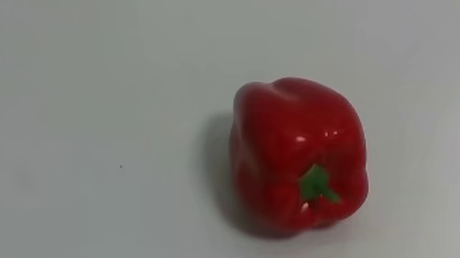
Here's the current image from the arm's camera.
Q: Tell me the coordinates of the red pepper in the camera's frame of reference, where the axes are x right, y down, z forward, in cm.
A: (4.0, -0.9, 41.9)
